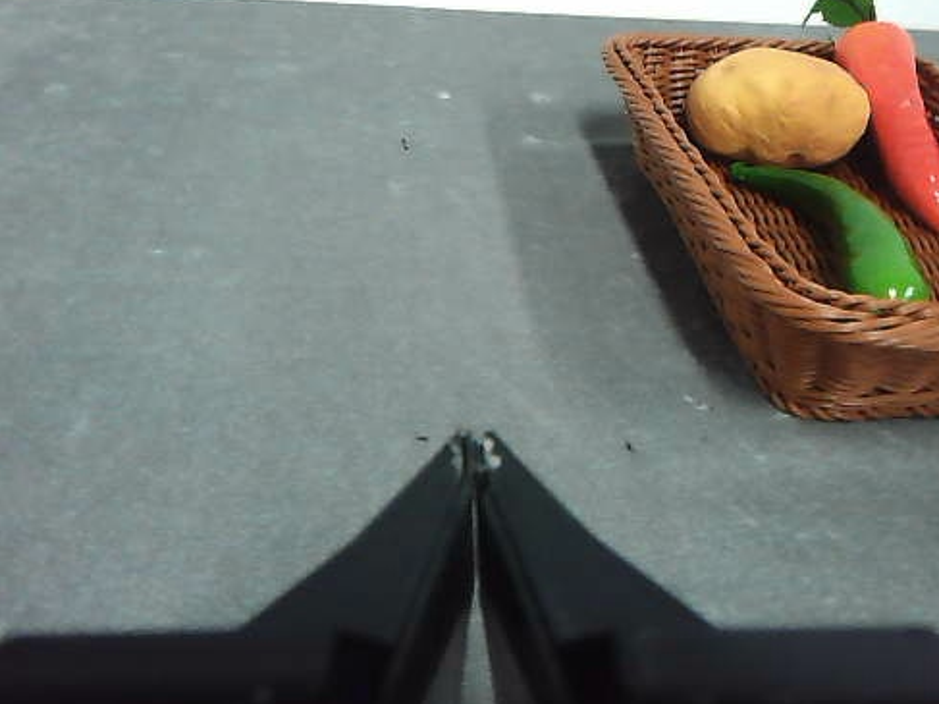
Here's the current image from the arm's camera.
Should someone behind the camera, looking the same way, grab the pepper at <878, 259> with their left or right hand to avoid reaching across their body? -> Right
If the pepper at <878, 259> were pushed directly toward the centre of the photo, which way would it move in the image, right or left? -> Left
